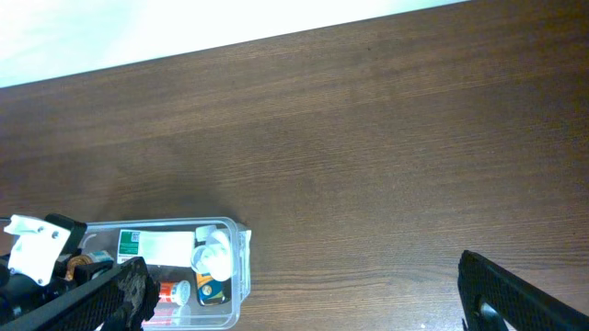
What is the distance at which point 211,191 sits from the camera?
487 millimetres

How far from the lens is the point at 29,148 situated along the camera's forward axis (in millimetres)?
551

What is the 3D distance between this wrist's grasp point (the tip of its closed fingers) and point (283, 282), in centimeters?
37.8

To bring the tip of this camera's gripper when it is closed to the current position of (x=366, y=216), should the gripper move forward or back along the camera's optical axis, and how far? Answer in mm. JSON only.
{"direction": "forward", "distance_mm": 352}

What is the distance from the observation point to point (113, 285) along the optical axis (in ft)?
0.245

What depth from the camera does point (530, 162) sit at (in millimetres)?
430

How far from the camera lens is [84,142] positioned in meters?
0.537

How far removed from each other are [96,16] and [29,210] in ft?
1.184

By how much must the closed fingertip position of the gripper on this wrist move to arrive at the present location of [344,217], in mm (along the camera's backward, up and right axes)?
(-356, -45, 80)

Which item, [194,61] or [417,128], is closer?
[417,128]

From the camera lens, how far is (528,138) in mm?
436

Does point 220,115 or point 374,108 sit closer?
point 374,108

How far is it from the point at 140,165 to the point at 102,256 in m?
0.156

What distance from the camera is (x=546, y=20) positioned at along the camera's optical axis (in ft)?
1.522

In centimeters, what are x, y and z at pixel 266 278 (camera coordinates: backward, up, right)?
(-45.0, -17.2, -3.8)

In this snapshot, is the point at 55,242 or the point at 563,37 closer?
the point at 55,242

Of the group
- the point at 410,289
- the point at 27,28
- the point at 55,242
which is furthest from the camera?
the point at 27,28

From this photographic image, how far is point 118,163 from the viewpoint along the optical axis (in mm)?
520

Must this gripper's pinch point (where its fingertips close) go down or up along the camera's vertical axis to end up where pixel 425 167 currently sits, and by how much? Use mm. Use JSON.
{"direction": "up", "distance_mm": 30}

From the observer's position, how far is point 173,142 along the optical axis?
512 mm

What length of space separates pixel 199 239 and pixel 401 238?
29.9 centimetres

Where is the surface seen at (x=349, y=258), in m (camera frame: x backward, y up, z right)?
(-0.439, -0.139, 0.085)

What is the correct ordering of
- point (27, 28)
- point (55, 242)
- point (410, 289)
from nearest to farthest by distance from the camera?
point (55, 242) < point (410, 289) < point (27, 28)

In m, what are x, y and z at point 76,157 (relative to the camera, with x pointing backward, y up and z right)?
(-0.534, 0.012, -0.388)

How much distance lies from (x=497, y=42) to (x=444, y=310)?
0.415 m

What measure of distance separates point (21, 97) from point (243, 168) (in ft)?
1.560

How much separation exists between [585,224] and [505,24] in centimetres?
31.9
